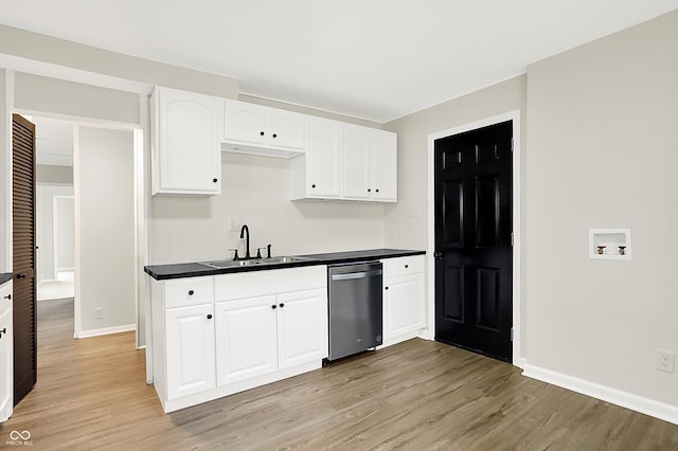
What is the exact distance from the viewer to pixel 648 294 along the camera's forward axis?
2338 millimetres

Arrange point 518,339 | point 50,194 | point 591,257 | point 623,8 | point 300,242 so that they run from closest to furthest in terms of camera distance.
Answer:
1. point 623,8
2. point 591,257
3. point 518,339
4. point 300,242
5. point 50,194

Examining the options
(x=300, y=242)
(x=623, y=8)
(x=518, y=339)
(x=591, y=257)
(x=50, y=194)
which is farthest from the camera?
(x=50, y=194)

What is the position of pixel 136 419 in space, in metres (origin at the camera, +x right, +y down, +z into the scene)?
(-1.31, 1.26, 2.32)

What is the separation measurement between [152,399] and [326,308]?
4.79 feet

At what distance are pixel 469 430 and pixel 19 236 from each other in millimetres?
3340

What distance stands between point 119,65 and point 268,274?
1930 millimetres

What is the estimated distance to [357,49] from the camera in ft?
8.76

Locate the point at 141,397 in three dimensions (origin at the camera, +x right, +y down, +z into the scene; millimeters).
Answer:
(-1449, 1263, 2629)

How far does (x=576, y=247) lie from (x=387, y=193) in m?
1.97

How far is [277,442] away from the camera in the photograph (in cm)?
206

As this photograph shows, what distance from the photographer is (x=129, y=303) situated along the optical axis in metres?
4.42

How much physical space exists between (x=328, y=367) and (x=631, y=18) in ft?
11.0

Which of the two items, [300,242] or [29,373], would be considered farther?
[300,242]

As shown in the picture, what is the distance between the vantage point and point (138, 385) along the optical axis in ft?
9.31

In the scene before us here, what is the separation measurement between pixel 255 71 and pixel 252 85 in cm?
29

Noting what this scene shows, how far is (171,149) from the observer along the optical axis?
2727 millimetres

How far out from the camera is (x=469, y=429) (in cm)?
218

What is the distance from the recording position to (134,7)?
2125 millimetres

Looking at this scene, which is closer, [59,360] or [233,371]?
[233,371]

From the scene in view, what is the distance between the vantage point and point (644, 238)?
2.35 meters

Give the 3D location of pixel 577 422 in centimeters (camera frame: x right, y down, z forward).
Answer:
(149, 123, 224)

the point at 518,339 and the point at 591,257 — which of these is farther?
the point at 518,339
